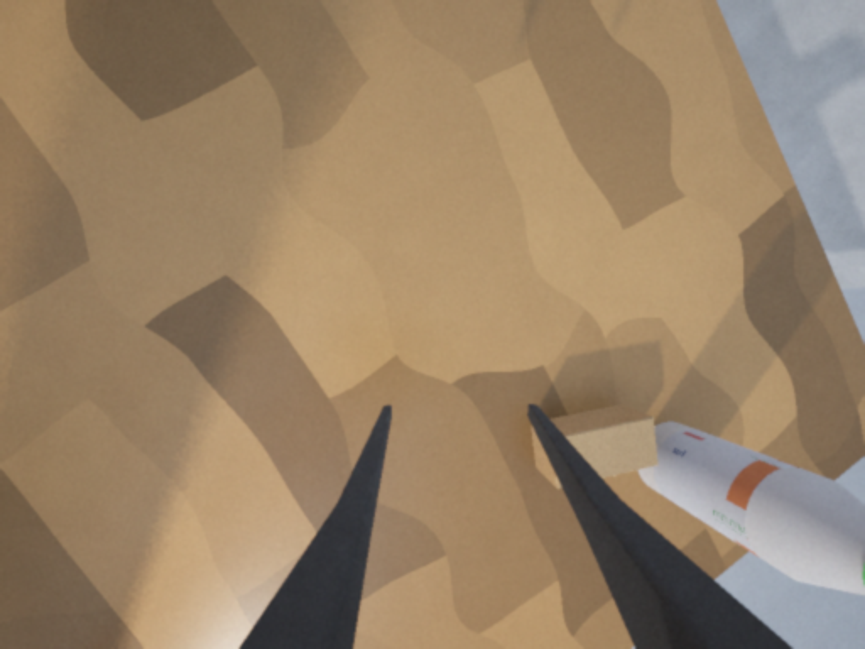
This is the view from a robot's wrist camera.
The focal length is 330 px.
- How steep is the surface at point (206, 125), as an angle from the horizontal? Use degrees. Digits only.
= 0
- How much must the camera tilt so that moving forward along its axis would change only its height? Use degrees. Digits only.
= 9
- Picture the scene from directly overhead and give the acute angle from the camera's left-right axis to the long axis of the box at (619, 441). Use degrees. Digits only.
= 8
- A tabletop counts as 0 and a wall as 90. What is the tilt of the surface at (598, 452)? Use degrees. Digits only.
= 0
